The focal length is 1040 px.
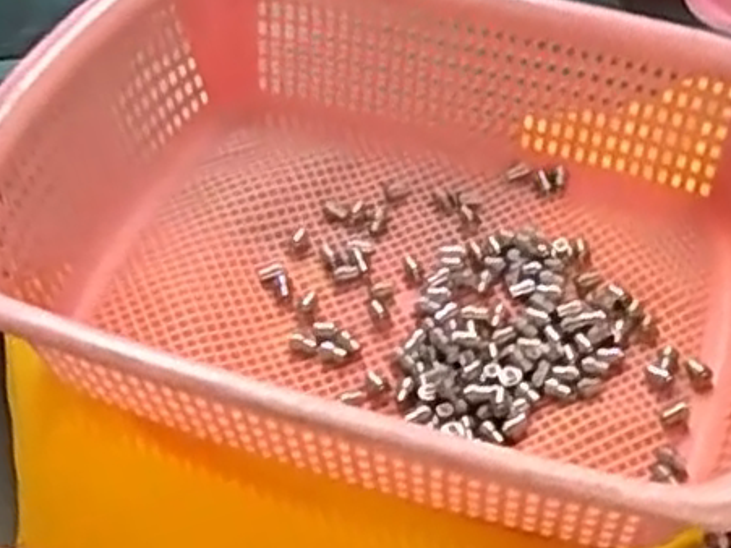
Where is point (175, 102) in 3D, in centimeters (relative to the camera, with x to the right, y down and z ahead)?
(-8.1, -7.3, 45.9)

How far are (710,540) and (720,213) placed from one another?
14.9cm

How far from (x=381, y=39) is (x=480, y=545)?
22.7cm

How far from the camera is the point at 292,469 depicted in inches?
13.95

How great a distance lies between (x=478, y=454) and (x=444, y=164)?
21.1cm

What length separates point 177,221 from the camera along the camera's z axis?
0.443 meters

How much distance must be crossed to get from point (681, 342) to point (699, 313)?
0.053ft

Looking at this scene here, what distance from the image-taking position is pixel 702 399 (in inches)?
14.67

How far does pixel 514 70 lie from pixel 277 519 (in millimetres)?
210

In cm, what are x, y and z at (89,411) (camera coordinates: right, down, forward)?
(-9.7, 4.9, 37.4)

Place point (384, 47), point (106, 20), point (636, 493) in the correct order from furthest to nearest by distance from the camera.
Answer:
point (384, 47) → point (106, 20) → point (636, 493)

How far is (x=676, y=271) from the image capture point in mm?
414

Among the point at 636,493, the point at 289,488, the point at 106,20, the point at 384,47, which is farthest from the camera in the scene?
the point at 384,47

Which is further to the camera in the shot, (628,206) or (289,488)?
(628,206)

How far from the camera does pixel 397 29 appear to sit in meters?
0.452

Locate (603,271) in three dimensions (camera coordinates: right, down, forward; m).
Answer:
(0.096, -0.001, 0.415)

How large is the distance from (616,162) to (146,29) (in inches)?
7.97

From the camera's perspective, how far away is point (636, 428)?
36.7 centimetres

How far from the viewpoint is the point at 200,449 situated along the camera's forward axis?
362 millimetres

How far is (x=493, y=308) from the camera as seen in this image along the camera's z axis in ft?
1.321

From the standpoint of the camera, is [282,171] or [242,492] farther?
[282,171]

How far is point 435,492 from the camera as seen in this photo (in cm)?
33.5

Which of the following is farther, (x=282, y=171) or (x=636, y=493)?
(x=282, y=171)
